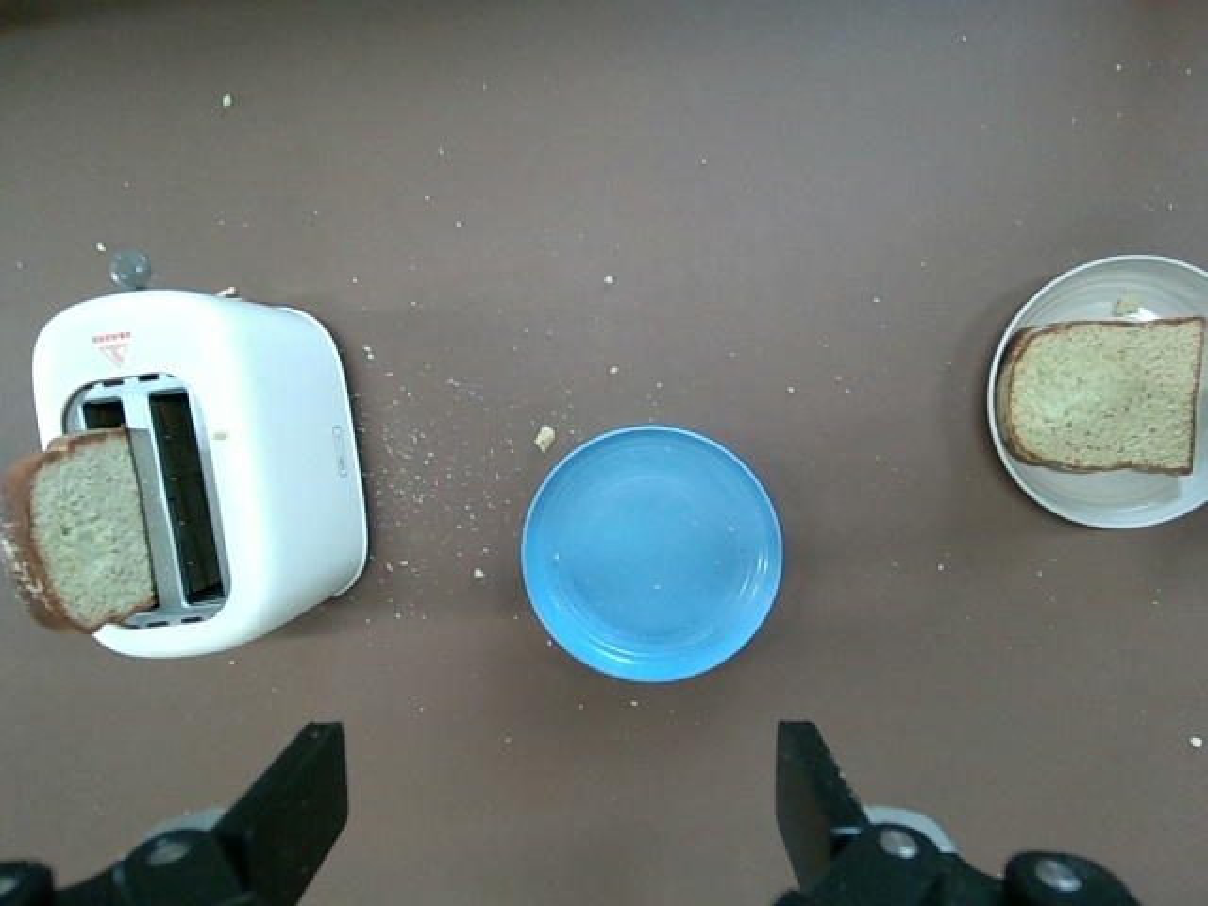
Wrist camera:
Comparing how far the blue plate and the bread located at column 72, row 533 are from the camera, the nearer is the bread.
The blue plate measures 20 centimeters across.
